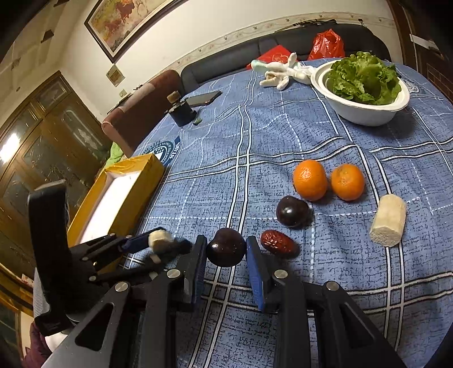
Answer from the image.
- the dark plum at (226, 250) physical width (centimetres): 2.4
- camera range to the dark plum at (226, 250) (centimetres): 10.8
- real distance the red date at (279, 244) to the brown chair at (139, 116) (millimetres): 1507
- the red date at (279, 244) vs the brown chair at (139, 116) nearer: red date
